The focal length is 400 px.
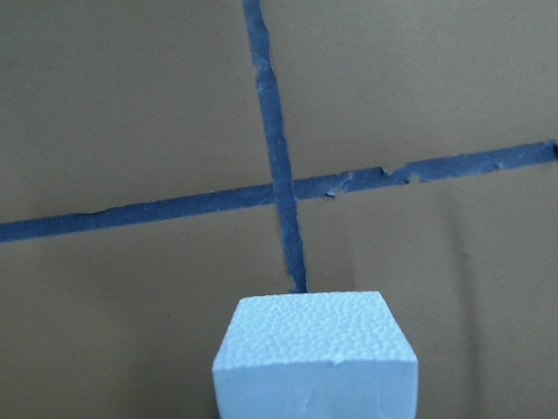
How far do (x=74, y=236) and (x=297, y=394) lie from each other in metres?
0.153

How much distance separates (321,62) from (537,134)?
104 mm

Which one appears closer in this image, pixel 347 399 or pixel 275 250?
pixel 347 399

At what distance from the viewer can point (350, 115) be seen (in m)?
0.190

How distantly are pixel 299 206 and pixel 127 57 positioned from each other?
11.2 cm

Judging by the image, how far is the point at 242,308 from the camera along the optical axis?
132mm

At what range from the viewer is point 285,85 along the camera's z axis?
0.193 m

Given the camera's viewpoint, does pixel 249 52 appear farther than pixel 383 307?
Yes

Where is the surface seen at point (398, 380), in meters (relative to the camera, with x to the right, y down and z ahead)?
(0.031, 0.045, 0.104)

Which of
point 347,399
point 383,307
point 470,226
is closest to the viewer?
point 347,399

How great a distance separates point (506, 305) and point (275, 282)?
0.108 m

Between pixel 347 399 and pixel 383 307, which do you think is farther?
pixel 383 307

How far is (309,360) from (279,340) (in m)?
0.013

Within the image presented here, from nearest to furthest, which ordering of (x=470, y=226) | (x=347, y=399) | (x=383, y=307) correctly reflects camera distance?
(x=347, y=399), (x=383, y=307), (x=470, y=226)

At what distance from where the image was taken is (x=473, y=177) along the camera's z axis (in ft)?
0.611

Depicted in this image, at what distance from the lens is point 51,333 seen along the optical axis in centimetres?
20.8

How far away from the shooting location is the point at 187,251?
0.200 m

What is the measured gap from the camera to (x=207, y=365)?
201 millimetres

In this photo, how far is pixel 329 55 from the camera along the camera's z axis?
19.0 cm

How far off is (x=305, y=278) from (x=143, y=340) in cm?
8.8

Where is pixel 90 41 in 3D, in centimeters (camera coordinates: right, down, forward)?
(-9.5, -8.3, 20.1)

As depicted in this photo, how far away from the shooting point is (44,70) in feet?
0.667

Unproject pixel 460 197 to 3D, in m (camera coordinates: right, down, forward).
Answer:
(0.084, -0.005, 0.187)
